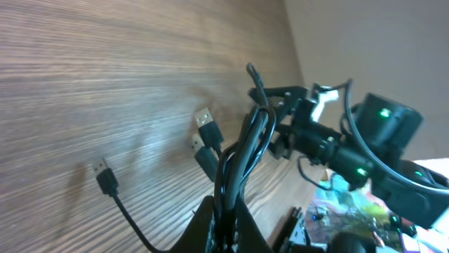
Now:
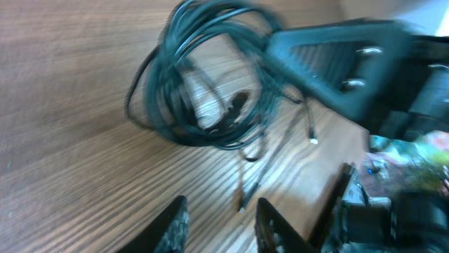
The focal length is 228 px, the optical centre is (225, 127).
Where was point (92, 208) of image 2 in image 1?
[82, 226]
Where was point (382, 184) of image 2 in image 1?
[323, 231]
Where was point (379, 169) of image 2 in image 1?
[322, 215]
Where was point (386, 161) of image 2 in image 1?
[328, 209]
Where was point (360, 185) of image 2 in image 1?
[304, 228]
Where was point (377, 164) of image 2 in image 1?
[320, 211]
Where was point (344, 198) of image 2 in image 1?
[290, 239]
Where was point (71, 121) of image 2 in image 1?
[78, 147]
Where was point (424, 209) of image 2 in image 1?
[350, 251]
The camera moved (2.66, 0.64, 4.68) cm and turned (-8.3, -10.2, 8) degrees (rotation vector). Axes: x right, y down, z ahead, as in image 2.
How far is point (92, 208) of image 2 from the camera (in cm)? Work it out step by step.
Same point in image 1: (82, 226)
Lens distortion: small
Without the rotation = (82, 226) rotated by (8.3, 10.2, -8) degrees = (149, 196)
Disparity in x = 149 - 92 = 57 px
Pixels from centre = 149 - 225 = -76 px
Depth = (focal length * move right - pixels from centre * move ahead) / disparity = (228 * 2.66 - (-76) * 4.68) / 57 = (606.48 - (-355.68)) / 57 = 962.16 / 57 = 16.9 cm
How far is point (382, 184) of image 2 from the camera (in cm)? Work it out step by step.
Same point in image 1: (323, 231)
Lens distortion: small
Without the rotation = (323, 231) rotated by (8.3, 10.2, -8) degrees = (381, 184)
Disparity in x = 381 - 382 = -1 px, too small to triangulate
Depth ≈ 231.2 cm
